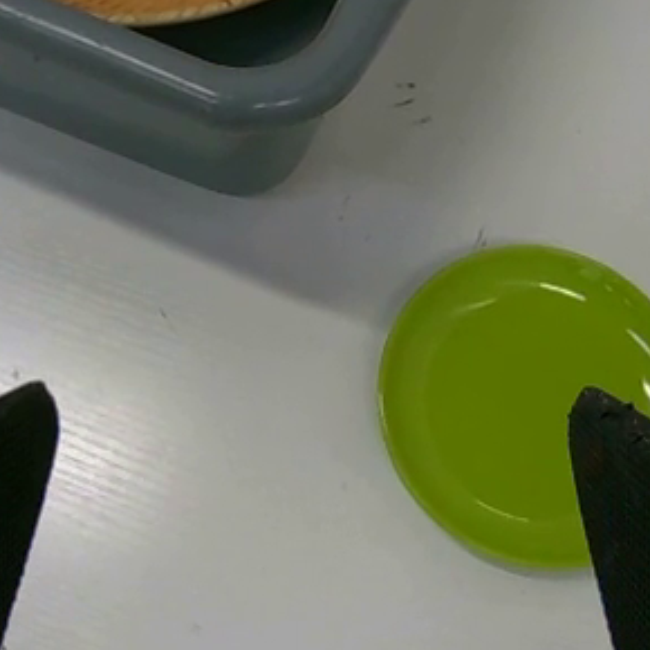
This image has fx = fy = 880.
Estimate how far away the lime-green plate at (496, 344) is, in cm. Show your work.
Physical span ≈ 14.6 cm
Edges: (428, 511), (627, 284)
Apparent span = √((627 − 428)² + (511 − 284)²) = 302 px
Distance from the camera = focal length × physical span ÷ apparent span = 880 × 14.6 ÷ 302 = 42.5 cm
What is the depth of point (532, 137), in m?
0.463
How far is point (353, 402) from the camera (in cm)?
40.8
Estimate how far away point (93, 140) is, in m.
0.428
